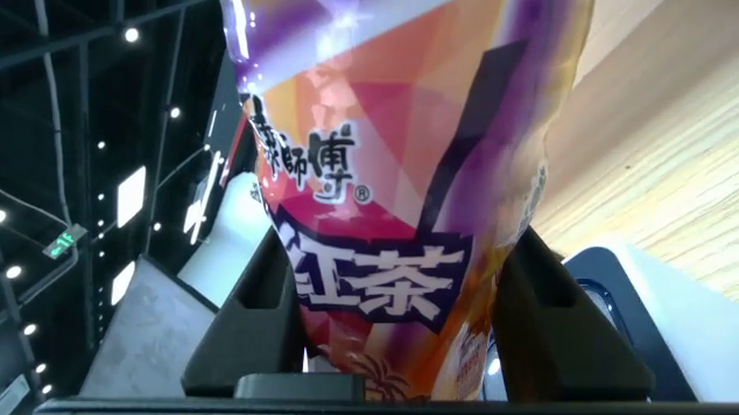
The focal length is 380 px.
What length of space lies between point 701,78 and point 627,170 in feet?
0.222

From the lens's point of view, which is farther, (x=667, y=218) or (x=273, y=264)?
(x=667, y=218)

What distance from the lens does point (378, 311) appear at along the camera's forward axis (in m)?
0.074

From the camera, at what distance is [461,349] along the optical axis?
85 millimetres

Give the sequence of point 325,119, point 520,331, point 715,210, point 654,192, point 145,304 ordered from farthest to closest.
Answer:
point 145,304, point 654,192, point 715,210, point 520,331, point 325,119

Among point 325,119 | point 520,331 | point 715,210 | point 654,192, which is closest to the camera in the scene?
point 325,119

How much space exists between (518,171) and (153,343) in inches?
32.20

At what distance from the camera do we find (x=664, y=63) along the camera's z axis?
0.272 meters

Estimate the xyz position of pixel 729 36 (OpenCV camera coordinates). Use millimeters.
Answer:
(220, -105, 232)

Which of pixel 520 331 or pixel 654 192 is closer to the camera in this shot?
pixel 520 331

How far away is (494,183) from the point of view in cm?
6.4

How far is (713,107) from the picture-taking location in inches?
8.45

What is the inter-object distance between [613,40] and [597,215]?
0.190m

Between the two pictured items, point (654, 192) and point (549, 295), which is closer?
point (549, 295)

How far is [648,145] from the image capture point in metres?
0.245

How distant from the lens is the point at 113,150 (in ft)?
11.635

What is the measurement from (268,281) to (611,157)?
27.5 cm

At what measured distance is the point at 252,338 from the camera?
0.235 feet

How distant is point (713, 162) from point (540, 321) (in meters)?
0.197

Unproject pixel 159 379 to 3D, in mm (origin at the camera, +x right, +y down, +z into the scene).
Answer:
(-407, 332, 717)

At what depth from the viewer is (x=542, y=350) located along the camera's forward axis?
72 mm

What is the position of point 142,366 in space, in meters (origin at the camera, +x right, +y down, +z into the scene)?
(-0.437, 0.306, 0.714)
